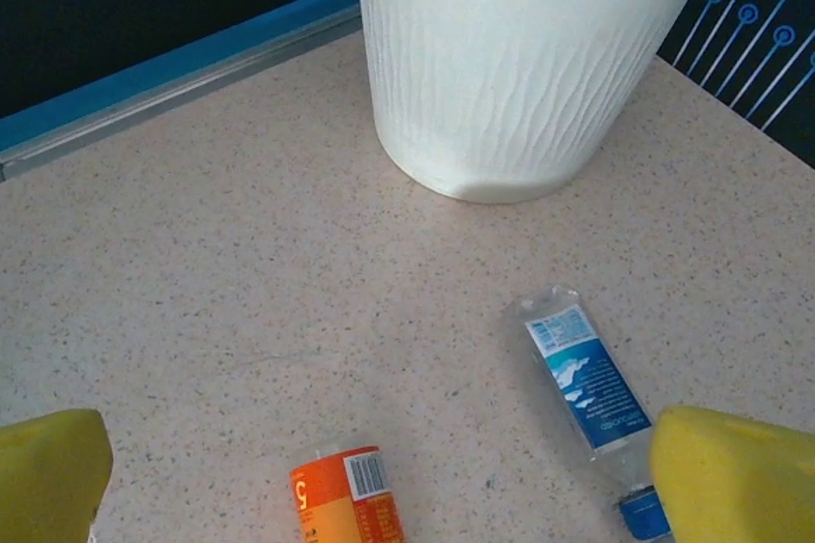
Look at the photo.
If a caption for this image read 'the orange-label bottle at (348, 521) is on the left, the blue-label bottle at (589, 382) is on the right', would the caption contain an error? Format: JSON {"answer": "no"}
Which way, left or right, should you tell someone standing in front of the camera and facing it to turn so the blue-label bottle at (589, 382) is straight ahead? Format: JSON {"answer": "left"}
